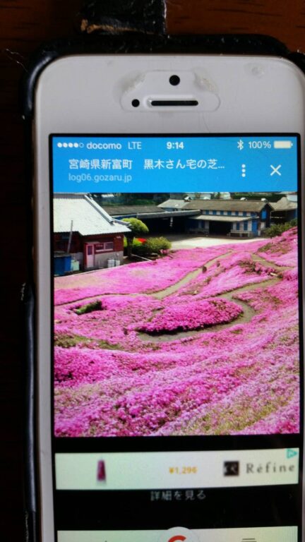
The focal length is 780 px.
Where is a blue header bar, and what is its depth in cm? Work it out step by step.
Location: (174, 162)
Opposite edges: (53, 164), (296, 162)
Size in the image = √((296 - 53)² + (164 - 162)²) = 243 px
Real size ≈ 5.1 cm
Distance = focal length · real size / size in the image = 780 · 5.1 / 243 = 16.4 cm
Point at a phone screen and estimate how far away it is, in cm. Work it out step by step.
Location: (177, 336)
Opposite edges: (174, 136), (180, 540)
Size in the image = √((180 - 174)² + (540 - 136)²) = 404 px
Real size ≈ 8.5 cm
Distance = focal length · real size / size in the image = 780 · 8.5 / 404 = 16.4 cm
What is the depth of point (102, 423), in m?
0.163
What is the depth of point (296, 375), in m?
0.165
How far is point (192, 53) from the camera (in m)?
0.162
